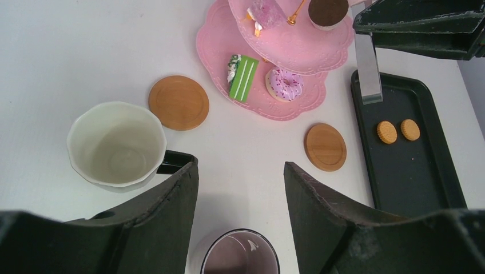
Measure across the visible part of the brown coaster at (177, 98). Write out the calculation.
Real size ~ 9.0 cm
Opposite edges: (160, 80), (198, 124)
Size in the image = sqrt((198 - 160)**2 + (124 - 80)**2) = 58 px
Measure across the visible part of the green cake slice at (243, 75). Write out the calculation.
Real size ~ 7.0 cm
Opposite edges: (235, 99), (250, 57)
Size in the image = sqrt((250 - 235)**2 + (99 - 57)**2) = 45 px
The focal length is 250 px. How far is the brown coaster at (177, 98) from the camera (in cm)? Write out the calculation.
Depth = focal length * real size / size in the image = 250 * 9.0 / 58 = 38.8 cm
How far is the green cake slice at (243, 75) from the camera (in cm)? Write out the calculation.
Depth = focal length * real size / size in the image = 250 * 7.0 / 45 = 38.9 cm
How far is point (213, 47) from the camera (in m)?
0.419
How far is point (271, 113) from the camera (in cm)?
42.1
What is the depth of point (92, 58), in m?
0.354
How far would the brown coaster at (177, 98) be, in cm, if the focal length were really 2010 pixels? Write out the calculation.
Depth = focal length * real size / size in the image = 2010 * 9.0 / 58 = 311.9 cm
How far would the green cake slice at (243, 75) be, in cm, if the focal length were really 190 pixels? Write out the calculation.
Depth = focal length * real size / size in the image = 190 * 7.0 / 45 = 29.6 cm
